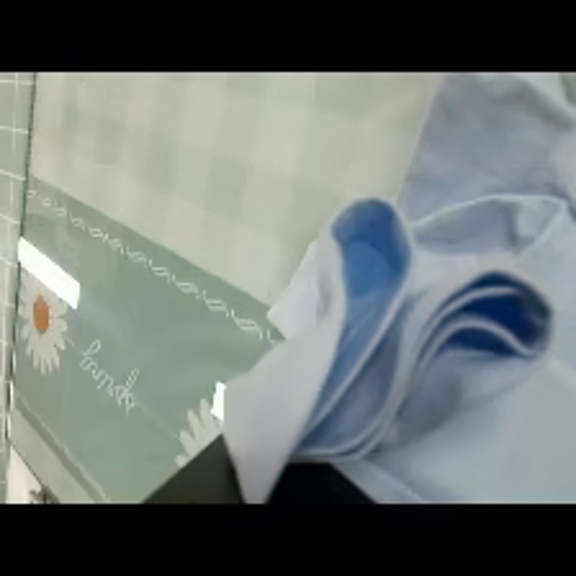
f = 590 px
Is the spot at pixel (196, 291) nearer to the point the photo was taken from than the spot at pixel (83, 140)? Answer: yes
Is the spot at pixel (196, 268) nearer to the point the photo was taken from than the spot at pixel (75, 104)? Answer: yes
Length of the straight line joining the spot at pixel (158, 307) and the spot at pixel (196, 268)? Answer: 6.2 cm
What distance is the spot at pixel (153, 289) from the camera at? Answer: 47.7 cm
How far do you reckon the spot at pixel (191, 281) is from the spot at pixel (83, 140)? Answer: 20.2 cm
